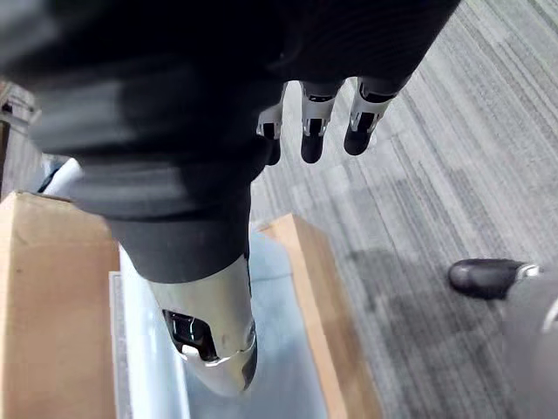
- depth of point (428, 124)
A: 59.2 centimetres B: 27.8 centimetres C: 126.0 centimetres
- A
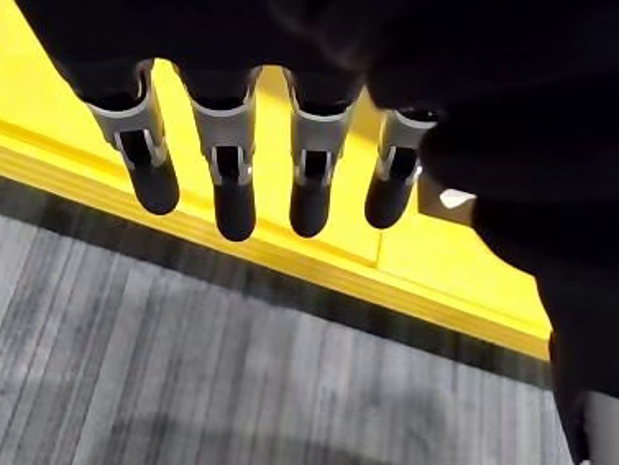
- depth of point (319, 365)
A: 110.8 centimetres B: 34.9 centimetres C: 19.6 centimetres D: 62.2 centimetres
- D
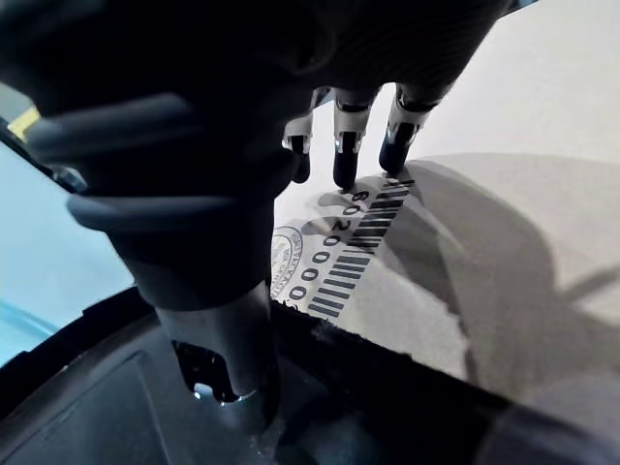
- depth of point (325, 201)
A: 17.9 centimetres B: 36.4 centimetres C: 8.8 centimetres D: 74.0 centimetres
- A
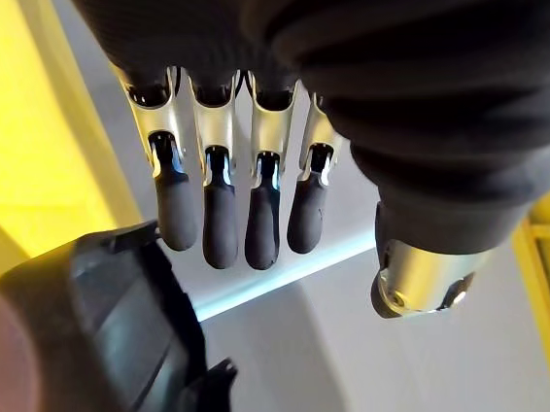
- depth of point (276, 149)
A: 14.2 centimetres B: 9.9 centimetres C: 20.3 centimetres D: 29.1 centimetres
- A
